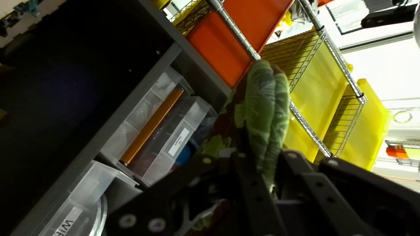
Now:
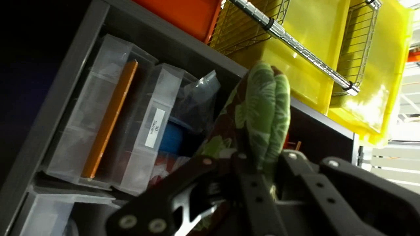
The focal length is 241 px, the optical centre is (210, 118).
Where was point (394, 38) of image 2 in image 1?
[373, 130]
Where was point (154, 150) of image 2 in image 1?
[173, 158]
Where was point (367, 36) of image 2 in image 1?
[351, 122]
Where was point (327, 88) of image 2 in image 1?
[312, 152]
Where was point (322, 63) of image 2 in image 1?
[313, 132]
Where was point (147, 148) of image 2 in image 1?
[169, 155]
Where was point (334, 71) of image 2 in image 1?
[320, 141]
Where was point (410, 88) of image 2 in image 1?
hidden
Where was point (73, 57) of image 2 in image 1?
[151, 77]
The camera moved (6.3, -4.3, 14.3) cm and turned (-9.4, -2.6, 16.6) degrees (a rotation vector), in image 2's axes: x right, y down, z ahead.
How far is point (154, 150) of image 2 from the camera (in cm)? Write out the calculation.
In image 1: (173, 158)
Lens distortion: small
Corrected for the turn = (173, 158) rotated by (9.4, 2.6, -16.6) degrees = (192, 126)
Disparity in x = 192 − 154 = 38 px
Pixels from centre = 192 − 210 = -18 px
Depth = (focal length × move right − pixels from centre × move ahead) ÷ disparity = (241 × 6.3 − (-18) × 14.3) ÷ 38 = (1518.3 − (-257.4)) ÷ 38 = 1775.7 ÷ 38 = 46.7 cm
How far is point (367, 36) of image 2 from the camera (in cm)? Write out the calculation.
In image 1: (351, 122)
Lens distortion: small
Corrected for the turn = (351, 122) rotated by (9.4, 2.6, -16.6) degrees = (359, 38)
Disparity in x = 359 − 367 = -8 px, too small to triangulate
Depth ≈ 78.9 cm
